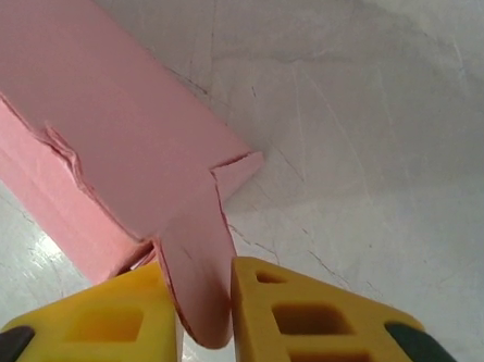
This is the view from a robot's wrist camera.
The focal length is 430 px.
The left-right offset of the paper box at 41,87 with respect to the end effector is 0.037 m left.
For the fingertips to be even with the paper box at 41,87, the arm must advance 0.022 m.
